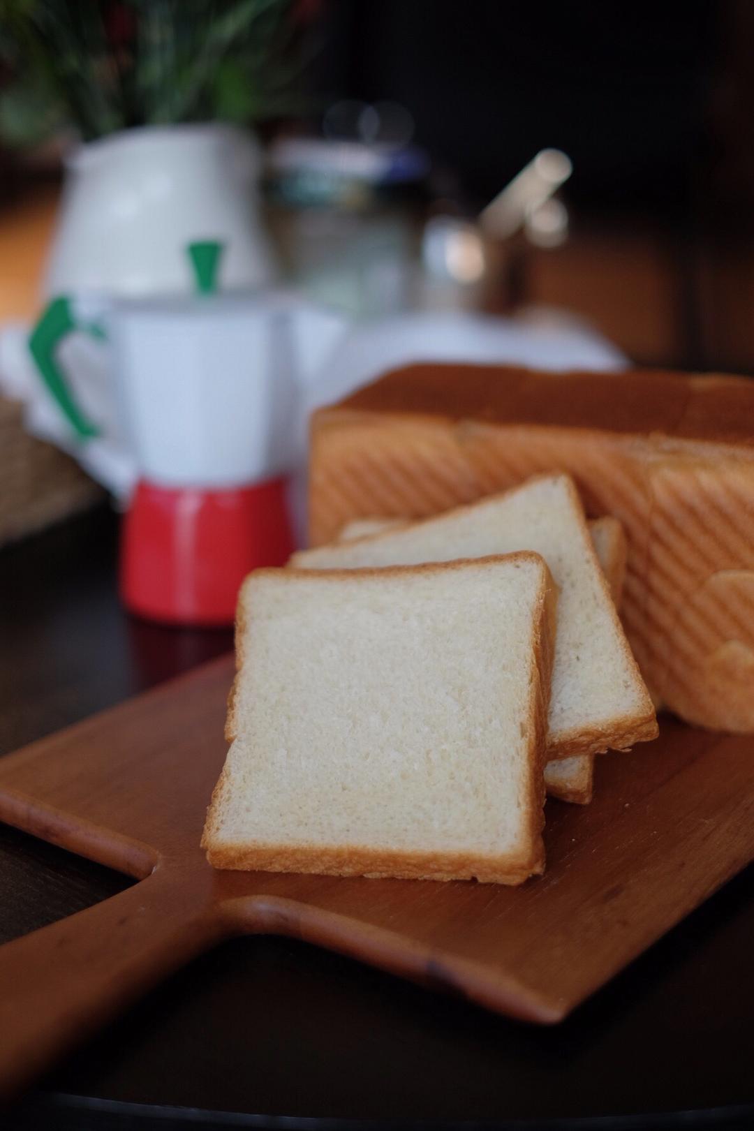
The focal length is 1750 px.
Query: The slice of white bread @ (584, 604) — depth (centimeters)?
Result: ~61.0 centimeters
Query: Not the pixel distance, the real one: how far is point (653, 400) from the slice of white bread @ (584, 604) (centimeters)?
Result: ~10.6 centimeters
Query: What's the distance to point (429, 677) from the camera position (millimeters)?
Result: ~580 millimeters
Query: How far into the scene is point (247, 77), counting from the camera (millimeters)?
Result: ~898 millimeters
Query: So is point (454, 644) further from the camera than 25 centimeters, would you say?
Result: Yes
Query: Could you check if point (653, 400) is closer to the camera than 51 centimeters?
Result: No
